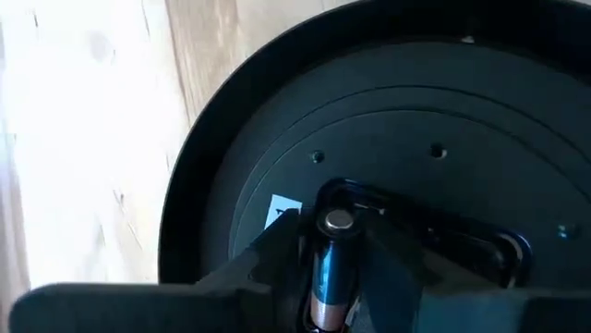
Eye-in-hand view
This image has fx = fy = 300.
Does the copper-and-silver cylindrical battery at pixel (330, 269) lie farther from the camera than the spot at pixel (179, 110)? Answer: No.
Work out how far the spot at pixel (416, 41) is from the camera's viewpoint. Use a full sentence. Answer: The distance between the camera and the spot at pixel (416, 41) comes out to 10.3 centimeters.
Report the depth value at the spot at pixel (512, 167). Answer in a sentence. Answer: As far as I can tell, the spot at pixel (512, 167) is 9.1 centimeters from the camera.
Looking at this photo, what's the depth of the spot at pixel (373, 156)? Answer in a sentence. Answer: As far as I can tell, the spot at pixel (373, 156) is 10.3 centimeters from the camera.
Quick one: the spot at pixel (564, 212) or the spot at pixel (118, 270), which is farther out from the camera? Answer in a sentence. Answer: Looking at the spot at pixel (118, 270) and the spot at pixel (564, 212), the one further back is the spot at pixel (118, 270).
